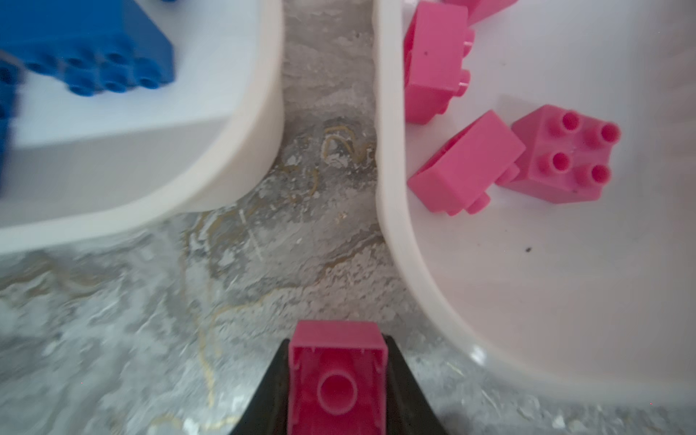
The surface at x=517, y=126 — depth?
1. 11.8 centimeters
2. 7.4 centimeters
1.
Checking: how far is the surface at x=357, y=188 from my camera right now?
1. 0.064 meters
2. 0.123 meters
2.
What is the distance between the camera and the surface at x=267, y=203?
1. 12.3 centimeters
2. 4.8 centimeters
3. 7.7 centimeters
1.
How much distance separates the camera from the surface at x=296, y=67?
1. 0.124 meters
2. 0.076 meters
1.
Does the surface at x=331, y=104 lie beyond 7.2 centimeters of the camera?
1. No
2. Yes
2.
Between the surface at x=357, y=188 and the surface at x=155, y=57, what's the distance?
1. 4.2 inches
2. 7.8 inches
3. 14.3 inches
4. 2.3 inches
1.
